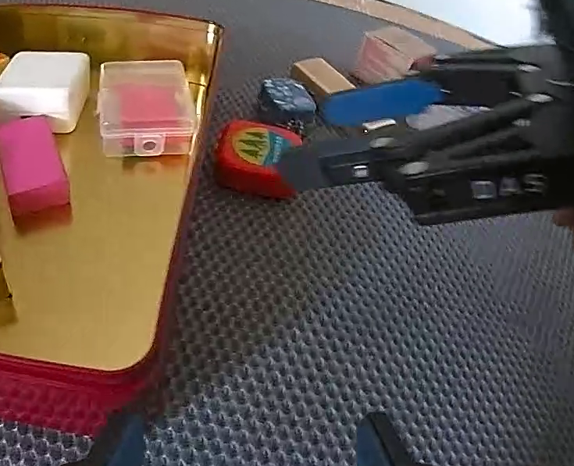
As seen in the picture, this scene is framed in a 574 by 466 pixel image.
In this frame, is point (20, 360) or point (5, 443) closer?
point (20, 360)

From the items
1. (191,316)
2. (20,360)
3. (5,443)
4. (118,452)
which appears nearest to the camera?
(118,452)

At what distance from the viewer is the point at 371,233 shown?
0.859 feet

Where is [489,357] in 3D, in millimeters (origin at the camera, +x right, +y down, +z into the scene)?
(106, 61, 227)

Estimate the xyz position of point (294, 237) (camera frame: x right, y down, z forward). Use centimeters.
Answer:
(0.4, 0.2, 24.6)

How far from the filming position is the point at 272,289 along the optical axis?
0.728 feet

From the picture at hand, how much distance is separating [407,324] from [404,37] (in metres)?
0.234

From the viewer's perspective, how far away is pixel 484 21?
56.0cm

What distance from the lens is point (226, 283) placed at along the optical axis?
0.713 ft

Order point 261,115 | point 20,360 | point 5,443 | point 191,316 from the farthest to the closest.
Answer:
point 261,115 > point 191,316 > point 5,443 > point 20,360

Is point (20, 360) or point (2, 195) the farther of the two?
point (2, 195)

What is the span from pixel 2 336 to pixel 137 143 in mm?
121

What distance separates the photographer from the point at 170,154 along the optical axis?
257 mm

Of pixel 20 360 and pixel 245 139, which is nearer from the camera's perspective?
pixel 20 360

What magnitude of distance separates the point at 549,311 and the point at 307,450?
0.179 meters

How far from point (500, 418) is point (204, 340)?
0.147 m

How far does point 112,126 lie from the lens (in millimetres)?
234

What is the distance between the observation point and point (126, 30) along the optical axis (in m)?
0.270

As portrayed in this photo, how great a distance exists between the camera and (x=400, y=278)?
0.803ft

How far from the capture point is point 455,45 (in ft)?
1.624

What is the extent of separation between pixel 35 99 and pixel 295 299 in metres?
0.175

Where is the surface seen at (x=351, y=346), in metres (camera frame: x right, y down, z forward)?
(0.029, 0.051, 0.212)
